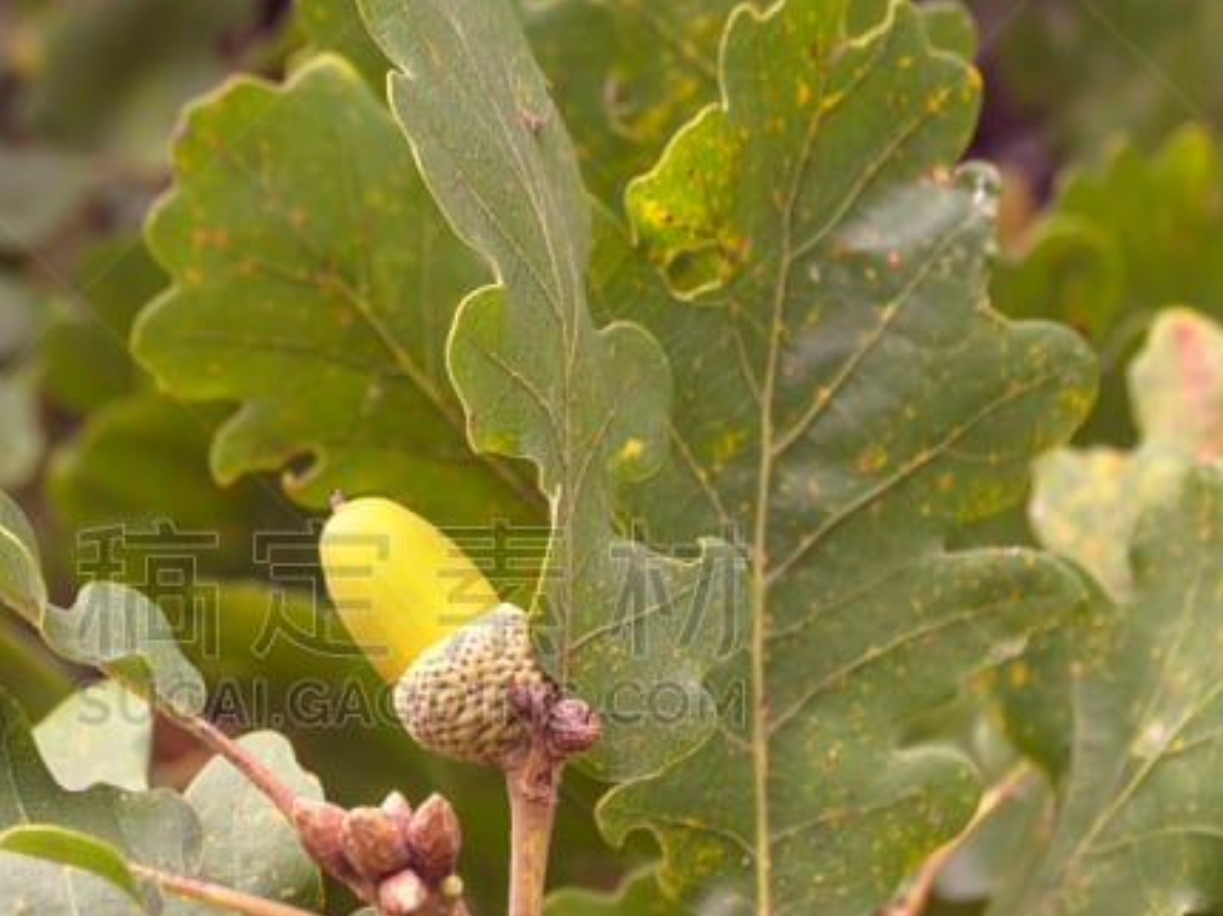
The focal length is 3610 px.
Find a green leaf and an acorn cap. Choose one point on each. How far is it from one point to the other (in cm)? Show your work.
Green leaf: at (840, 456), depth ~ 33.0 cm
Acorn cap: at (473, 689), depth ~ 28.2 cm
Gap across the image ~ 4.0 cm
Depth gap = 33.0 - 28.2 = 4.8 cm
Total distance = sqrt(gap across the image**2 + depth gap**2) = sqrt(4.0**2 + 4.8**2) = 6.2 cm
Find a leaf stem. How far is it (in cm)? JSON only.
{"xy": [274, 914], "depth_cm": 28.9}
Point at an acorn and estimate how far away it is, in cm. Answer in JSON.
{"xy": [433, 632], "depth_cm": 29.0}
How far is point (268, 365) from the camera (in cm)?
35.8
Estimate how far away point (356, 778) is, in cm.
42.6
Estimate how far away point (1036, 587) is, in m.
0.327
